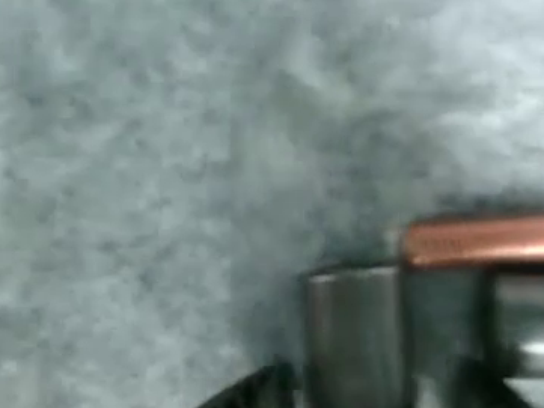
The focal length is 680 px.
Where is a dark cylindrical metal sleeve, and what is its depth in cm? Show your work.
Pixel: (362, 392)
Opposite edges: (308, 379), (409, 369)
Span in pixels = sqrt((409 - 308)^2 + (379 - 369)^2) = 101 px
Physical span: about 1.6 cm
Depth = focal length * physical span / span in pixels = 680 * 1.6 / 101 = 10.8 cm
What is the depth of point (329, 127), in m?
0.112
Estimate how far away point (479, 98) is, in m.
0.111
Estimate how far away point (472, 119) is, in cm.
11.2
